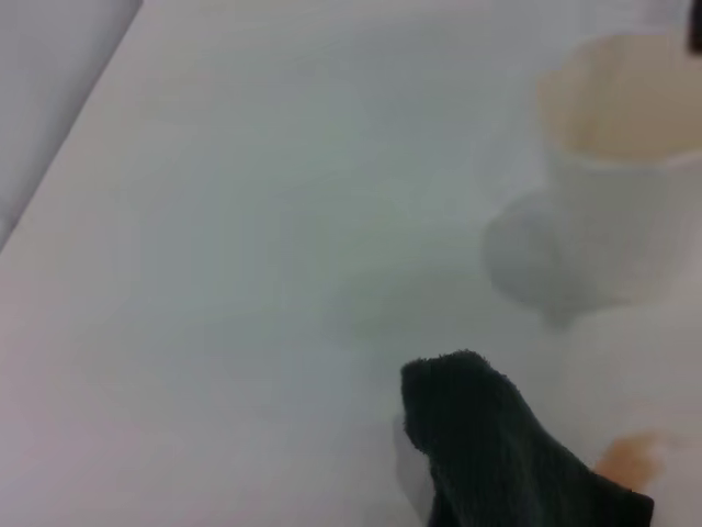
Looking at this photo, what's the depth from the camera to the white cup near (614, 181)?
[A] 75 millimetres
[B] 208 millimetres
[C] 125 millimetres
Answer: [B]
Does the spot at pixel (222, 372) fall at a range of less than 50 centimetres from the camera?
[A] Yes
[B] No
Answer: [A]
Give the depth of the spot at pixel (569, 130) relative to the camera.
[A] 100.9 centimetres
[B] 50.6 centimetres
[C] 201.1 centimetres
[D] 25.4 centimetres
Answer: [D]
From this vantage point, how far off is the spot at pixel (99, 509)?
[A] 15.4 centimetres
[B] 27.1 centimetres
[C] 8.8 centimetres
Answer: [B]
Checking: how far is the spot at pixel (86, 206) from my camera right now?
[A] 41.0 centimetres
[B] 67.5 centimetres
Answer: [A]
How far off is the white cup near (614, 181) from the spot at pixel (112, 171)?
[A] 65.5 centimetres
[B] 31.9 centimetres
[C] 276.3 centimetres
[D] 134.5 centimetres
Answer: [B]
